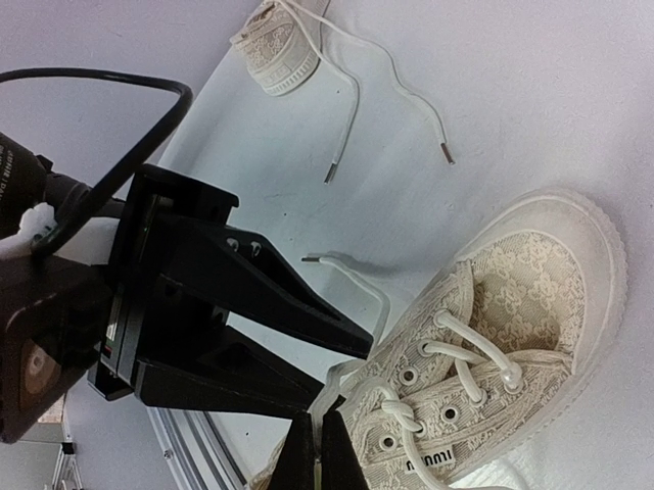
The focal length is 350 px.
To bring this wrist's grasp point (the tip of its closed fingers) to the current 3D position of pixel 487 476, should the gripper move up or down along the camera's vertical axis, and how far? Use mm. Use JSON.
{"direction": "down", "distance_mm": 80}

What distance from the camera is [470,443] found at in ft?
0.429

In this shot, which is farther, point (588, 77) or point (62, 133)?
point (62, 133)

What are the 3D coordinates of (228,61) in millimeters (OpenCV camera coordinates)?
(-152, -306, 517)

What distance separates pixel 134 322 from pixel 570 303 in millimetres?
173

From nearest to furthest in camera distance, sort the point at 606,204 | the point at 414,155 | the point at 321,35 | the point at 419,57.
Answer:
the point at 606,204 → the point at 414,155 → the point at 419,57 → the point at 321,35

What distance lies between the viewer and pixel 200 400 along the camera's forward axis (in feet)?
0.390

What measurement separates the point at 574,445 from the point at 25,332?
0.229 metres

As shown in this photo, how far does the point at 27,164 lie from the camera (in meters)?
0.118

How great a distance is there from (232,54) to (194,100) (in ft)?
0.343

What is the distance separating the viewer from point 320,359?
0.251 meters

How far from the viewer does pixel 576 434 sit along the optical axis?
134 mm

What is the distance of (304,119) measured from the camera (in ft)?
1.123

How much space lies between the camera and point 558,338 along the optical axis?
4.96 inches

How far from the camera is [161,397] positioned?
0.117m

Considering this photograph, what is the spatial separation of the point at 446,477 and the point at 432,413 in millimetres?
34

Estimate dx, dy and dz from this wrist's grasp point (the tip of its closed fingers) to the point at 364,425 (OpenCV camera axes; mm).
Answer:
(18, 32, 55)

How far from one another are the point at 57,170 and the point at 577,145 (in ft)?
2.291

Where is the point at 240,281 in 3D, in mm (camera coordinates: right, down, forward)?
(-27, 12, 116)

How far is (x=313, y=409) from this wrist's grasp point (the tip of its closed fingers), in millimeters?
11

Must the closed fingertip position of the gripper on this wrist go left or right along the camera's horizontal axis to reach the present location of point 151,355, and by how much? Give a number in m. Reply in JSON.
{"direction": "left", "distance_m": 0.064}

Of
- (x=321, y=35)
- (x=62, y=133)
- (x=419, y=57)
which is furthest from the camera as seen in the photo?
(x=62, y=133)

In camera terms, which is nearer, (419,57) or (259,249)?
(259,249)

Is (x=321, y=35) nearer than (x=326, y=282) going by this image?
No

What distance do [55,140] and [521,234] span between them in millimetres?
649

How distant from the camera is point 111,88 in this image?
0.475 metres

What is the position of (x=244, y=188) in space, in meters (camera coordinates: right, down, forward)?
(-0.081, -0.063, 0.373)
